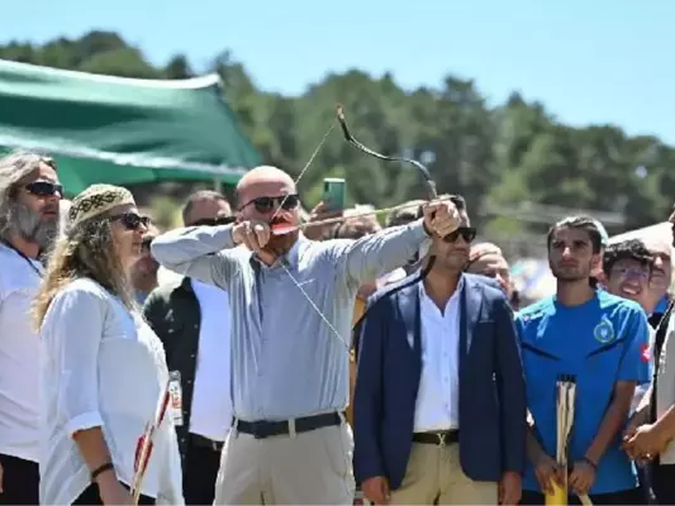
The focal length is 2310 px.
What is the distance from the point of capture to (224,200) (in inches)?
531

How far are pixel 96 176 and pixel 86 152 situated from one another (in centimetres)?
16

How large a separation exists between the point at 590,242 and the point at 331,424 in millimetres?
1918

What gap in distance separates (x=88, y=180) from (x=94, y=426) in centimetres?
630

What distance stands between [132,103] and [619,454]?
16.5 ft

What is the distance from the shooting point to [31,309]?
320 inches

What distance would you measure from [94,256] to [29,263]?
1.05 metres

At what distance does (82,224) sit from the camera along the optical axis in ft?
24.8

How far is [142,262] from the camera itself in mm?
13257

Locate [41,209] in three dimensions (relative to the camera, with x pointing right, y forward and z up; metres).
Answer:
(-1.11, 8.63, 0.16)

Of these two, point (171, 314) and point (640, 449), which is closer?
point (640, 449)

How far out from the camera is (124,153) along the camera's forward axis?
13800mm

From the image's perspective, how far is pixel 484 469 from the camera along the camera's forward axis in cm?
952

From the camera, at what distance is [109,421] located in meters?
7.26

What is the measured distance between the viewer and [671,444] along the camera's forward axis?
9.10 m

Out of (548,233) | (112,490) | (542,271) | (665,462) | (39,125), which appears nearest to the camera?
(112,490)

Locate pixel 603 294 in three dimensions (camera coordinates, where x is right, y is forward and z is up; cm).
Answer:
(121, 1050, -19)

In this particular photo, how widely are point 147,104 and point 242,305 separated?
15.9 feet

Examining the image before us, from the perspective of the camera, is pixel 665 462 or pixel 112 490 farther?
pixel 665 462

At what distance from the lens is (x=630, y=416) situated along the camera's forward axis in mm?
10144

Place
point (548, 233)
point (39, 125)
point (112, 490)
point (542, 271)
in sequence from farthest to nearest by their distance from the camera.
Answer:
point (542, 271) > point (39, 125) > point (548, 233) > point (112, 490)

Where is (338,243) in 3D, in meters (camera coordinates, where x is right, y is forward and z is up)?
(0.01, 9.35, 0.04)

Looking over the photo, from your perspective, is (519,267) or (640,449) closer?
(640,449)
